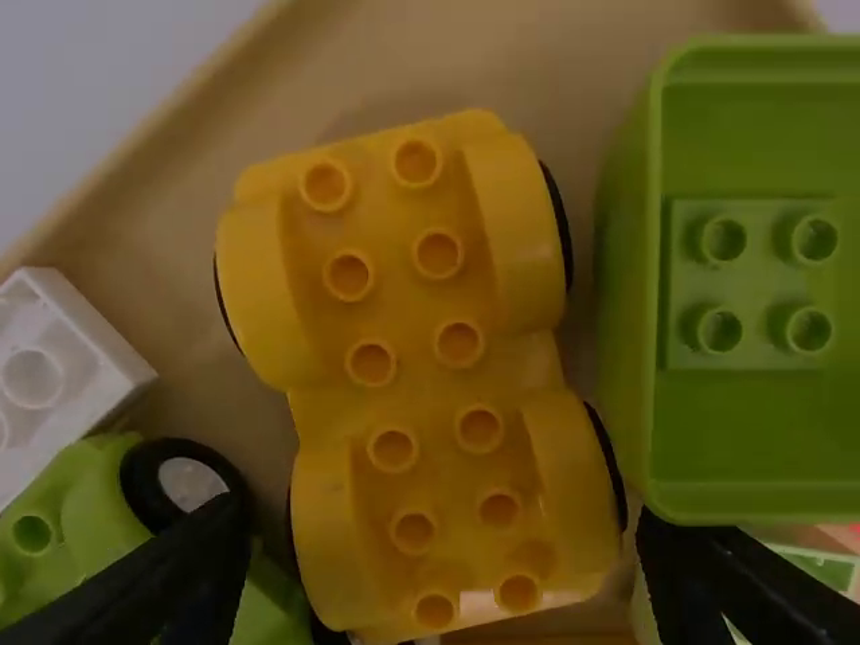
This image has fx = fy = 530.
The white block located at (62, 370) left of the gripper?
yes
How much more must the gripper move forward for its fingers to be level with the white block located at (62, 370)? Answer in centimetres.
approximately 2.1 cm
